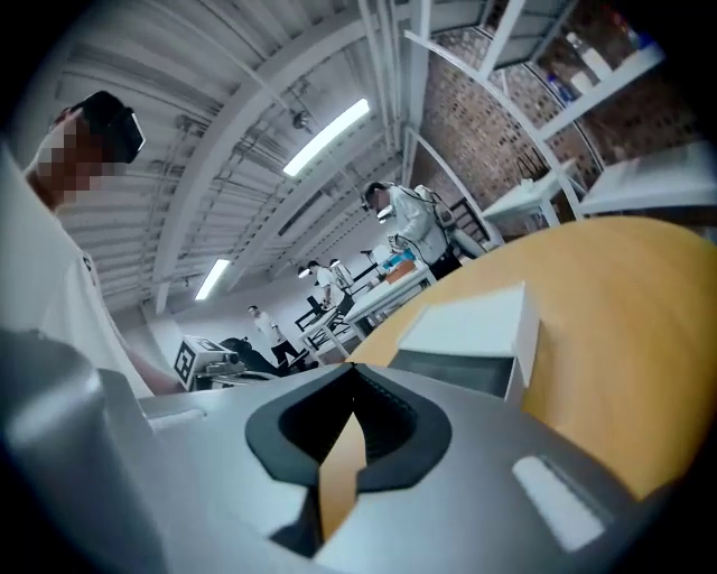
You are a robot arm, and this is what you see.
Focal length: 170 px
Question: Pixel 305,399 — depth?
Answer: 6.4 cm

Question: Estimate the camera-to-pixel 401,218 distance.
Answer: 131.6 cm

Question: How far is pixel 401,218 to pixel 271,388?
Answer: 143.8 cm

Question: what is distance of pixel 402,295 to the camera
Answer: 132.2 cm

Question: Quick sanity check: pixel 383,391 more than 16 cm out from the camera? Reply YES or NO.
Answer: NO

